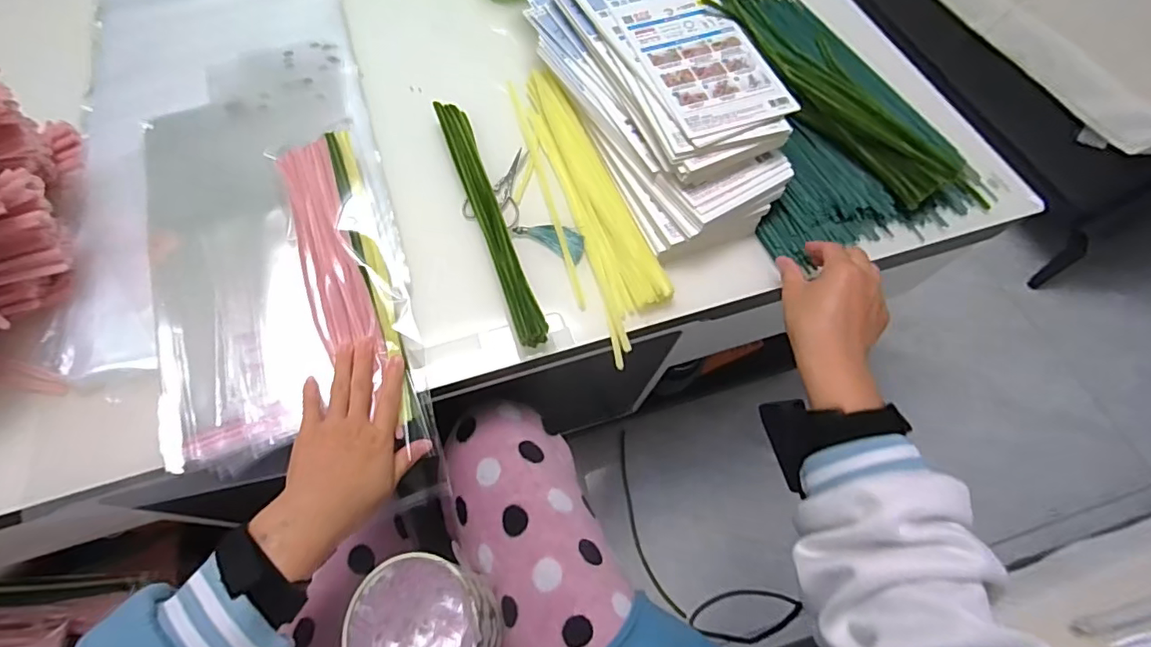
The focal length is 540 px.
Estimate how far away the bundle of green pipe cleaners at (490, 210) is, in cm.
54.0
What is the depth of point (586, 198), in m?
0.54
